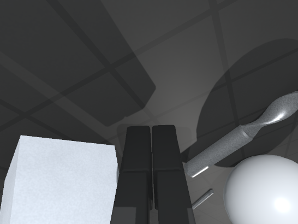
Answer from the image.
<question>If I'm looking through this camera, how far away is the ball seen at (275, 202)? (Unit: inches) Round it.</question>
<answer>about 5in</answer>
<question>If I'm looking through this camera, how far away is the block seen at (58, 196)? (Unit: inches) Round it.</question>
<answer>about 3in</answer>
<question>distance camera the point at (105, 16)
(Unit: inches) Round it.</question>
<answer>about 2in</answer>
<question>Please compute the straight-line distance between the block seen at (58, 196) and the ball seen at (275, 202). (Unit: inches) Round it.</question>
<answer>about 5in</answer>
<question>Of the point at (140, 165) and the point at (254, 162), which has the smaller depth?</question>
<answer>the point at (140, 165)</answer>
